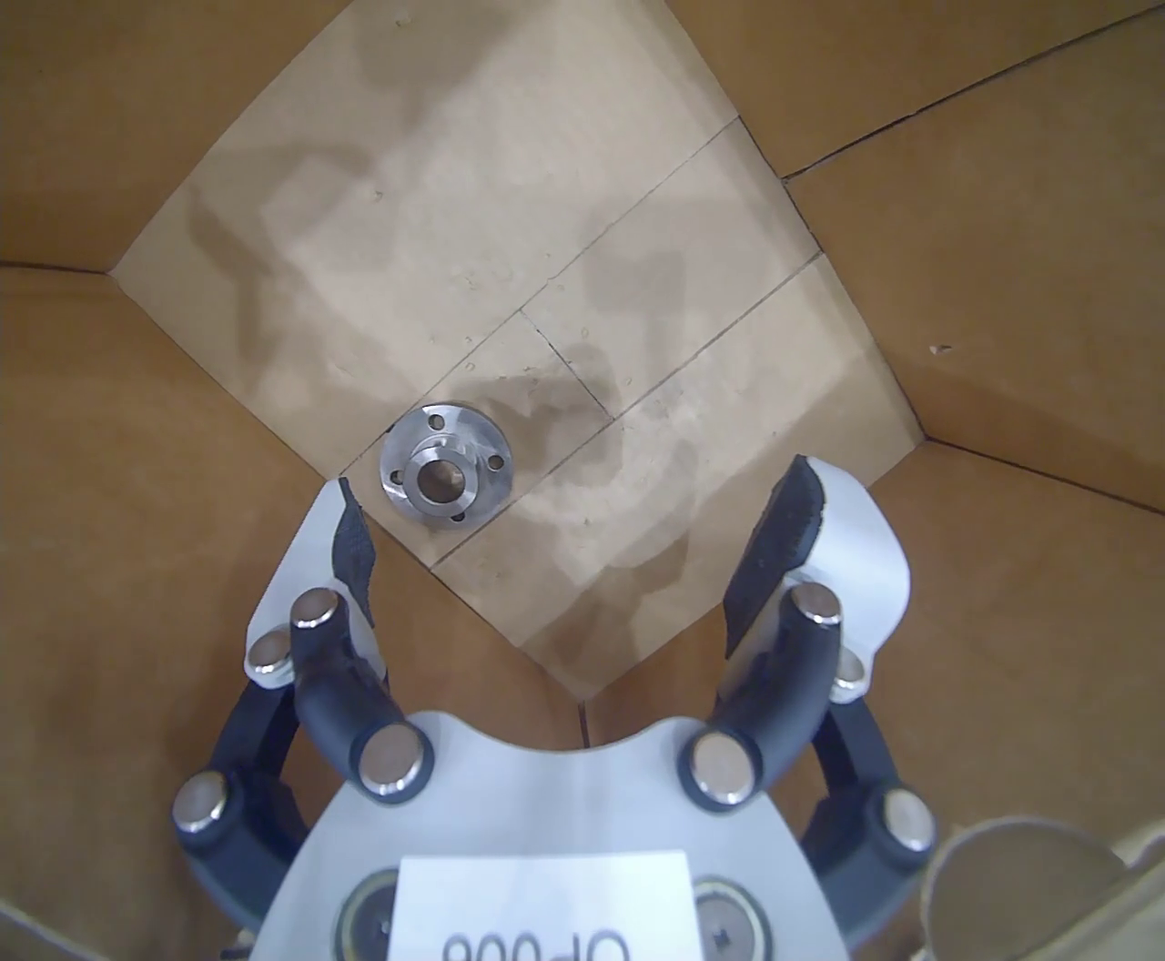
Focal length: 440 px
Prompt: Looking at the round metal flange, how wide is it?
Response: 57mm

Prompt: Which sits closer to the camera, the round metal flange or the cardboard box, in this frame?
Response: the cardboard box

